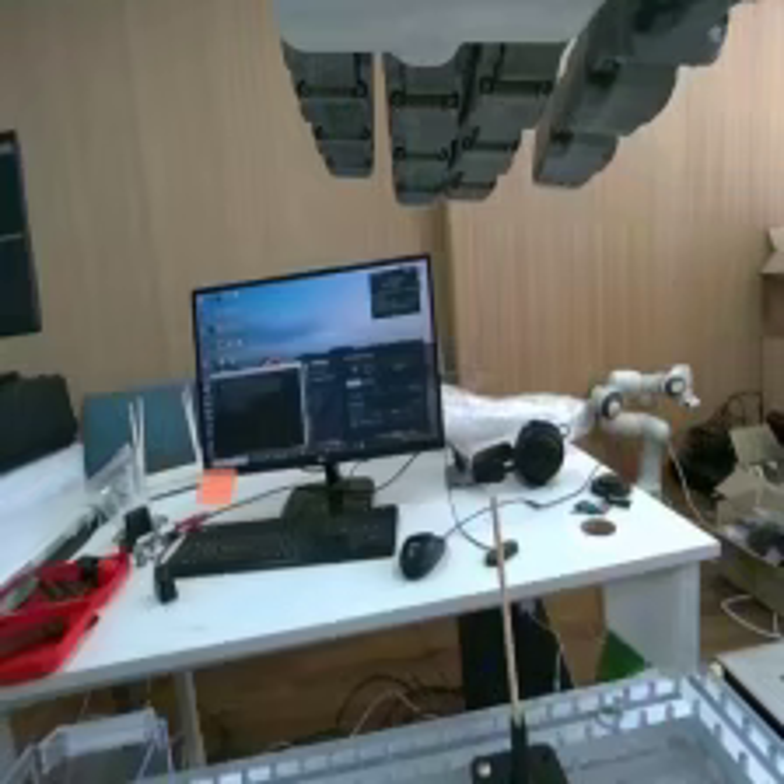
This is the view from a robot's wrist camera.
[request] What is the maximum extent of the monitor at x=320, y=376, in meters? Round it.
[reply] 0.53 m.
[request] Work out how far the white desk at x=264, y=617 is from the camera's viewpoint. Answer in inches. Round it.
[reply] 28 in.
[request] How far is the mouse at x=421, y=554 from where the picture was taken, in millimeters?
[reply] 769 mm.
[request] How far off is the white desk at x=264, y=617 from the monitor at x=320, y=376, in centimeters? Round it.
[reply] 42 cm.
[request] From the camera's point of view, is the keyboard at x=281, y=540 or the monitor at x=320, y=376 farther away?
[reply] The monitor.
